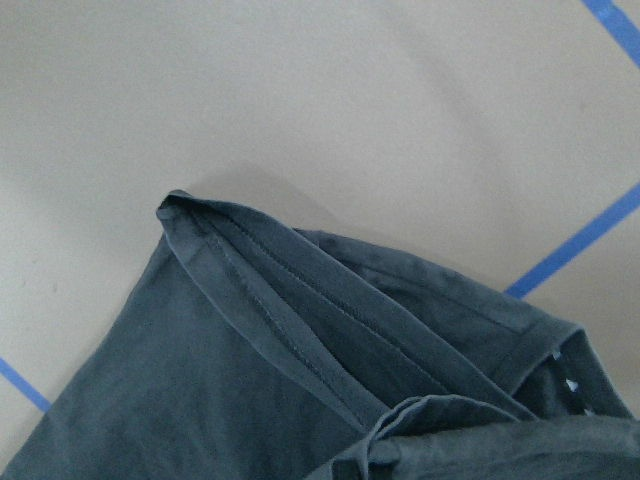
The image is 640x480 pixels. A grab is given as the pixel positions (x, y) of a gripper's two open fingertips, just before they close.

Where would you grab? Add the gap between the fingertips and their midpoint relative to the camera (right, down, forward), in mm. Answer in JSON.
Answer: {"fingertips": [[104, 261], [185, 317]], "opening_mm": 57, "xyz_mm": [-102, 29, 267]}

